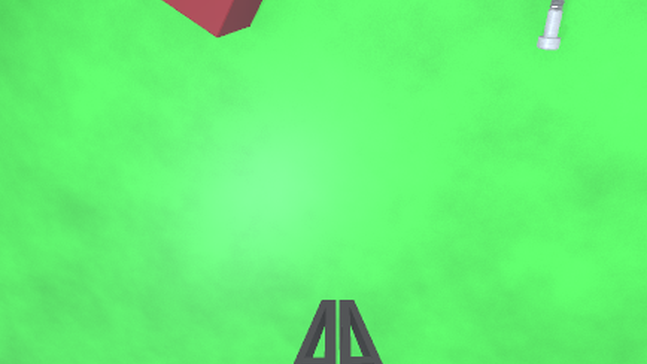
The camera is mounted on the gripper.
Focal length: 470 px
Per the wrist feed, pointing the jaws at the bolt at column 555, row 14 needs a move up.
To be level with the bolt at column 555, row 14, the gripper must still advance 11.2 centimetres.
